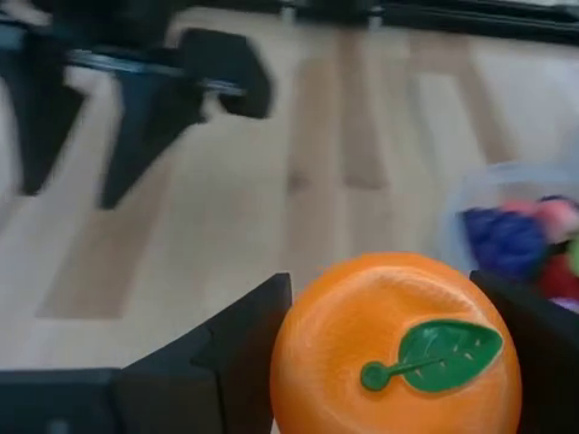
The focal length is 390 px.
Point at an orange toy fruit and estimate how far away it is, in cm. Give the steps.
Position in the image: (397, 350)
Opposite edges: (275, 343), (513, 343)
Apparent size = 513 − 275 = 238 px
Actual size ≈ 4.7 cm
Distance = focal length × actual size / apparent size = 390 × 4.7 / 238 = 7.7 cm
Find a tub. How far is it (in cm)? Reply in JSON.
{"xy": [561, 261], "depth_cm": 23.8}
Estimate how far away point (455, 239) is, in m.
0.234
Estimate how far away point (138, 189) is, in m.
0.282
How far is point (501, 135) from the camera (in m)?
0.377
